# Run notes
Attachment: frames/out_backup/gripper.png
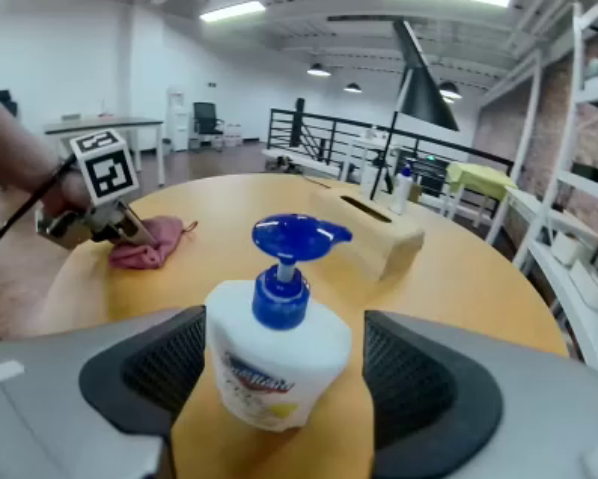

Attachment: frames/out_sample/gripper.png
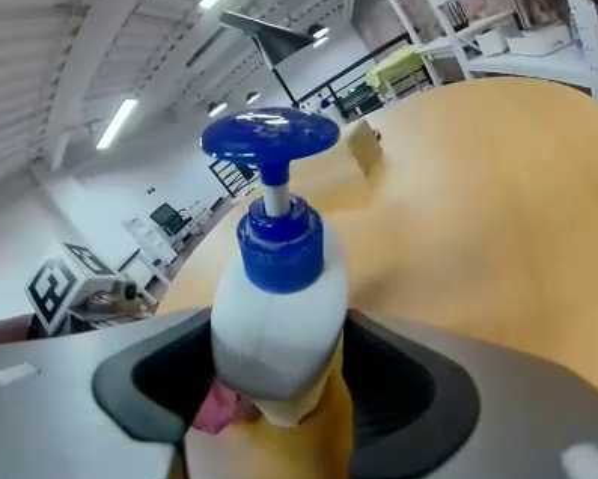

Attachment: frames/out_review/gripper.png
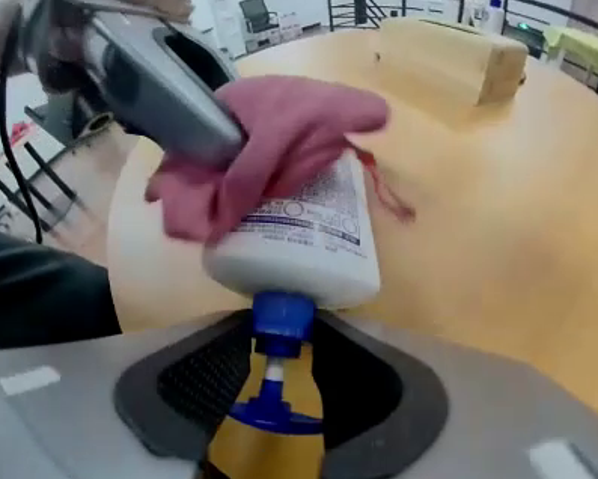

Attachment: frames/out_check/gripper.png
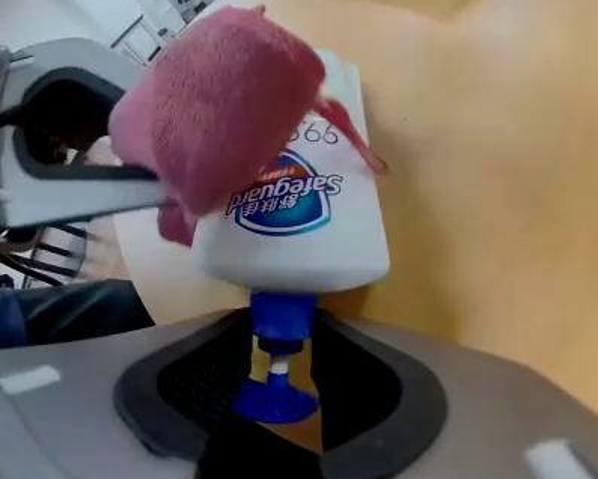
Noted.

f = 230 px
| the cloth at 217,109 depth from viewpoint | 0.06 metres. |
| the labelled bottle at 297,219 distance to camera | 0.09 metres. |
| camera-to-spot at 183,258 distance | 0.17 metres. |
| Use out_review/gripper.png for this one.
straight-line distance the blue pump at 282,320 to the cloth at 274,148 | 0.08 metres. |
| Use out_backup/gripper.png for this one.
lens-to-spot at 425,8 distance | 1.78 metres. |
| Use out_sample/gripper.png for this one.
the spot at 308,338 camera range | 0.09 metres. |
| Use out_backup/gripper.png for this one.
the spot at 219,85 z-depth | 3.66 metres. |
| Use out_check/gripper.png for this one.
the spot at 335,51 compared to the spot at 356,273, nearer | The spot at 356,273. |
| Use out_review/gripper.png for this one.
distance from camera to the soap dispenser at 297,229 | 0.10 metres. |
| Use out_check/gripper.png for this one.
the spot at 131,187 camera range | 0.08 metres. |
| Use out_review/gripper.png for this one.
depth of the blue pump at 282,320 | 0.10 metres. |
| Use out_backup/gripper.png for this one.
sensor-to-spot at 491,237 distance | 1.82 metres. |
